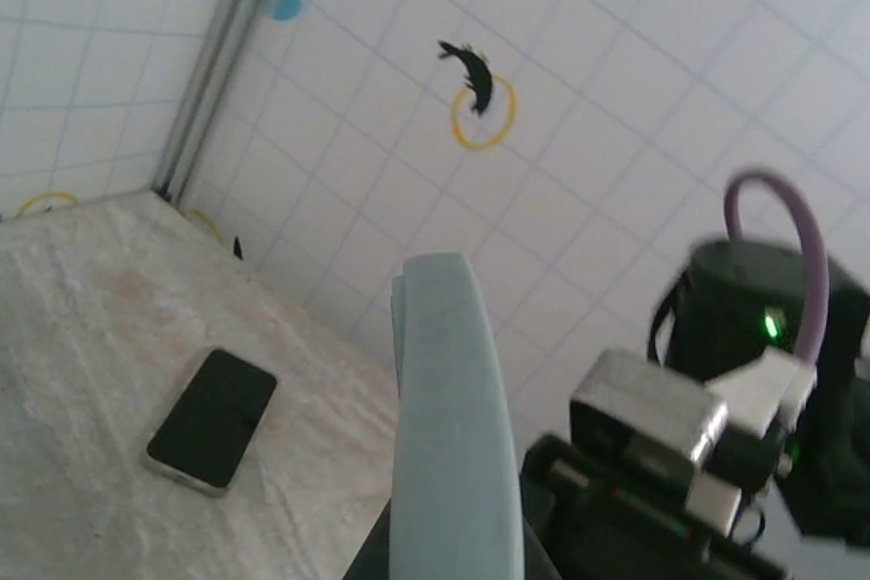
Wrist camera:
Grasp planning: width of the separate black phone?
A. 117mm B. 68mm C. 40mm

B

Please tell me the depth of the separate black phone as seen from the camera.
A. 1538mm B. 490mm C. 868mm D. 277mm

B

